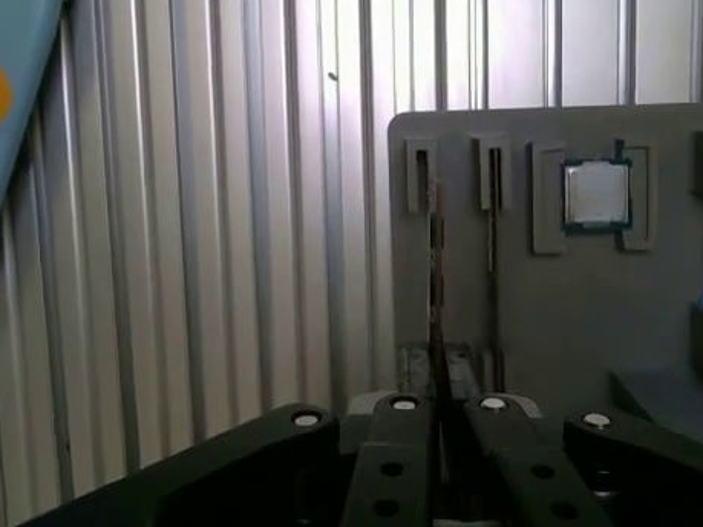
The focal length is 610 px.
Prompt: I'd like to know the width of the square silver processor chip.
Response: 33 millimetres

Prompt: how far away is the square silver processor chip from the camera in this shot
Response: 305 millimetres

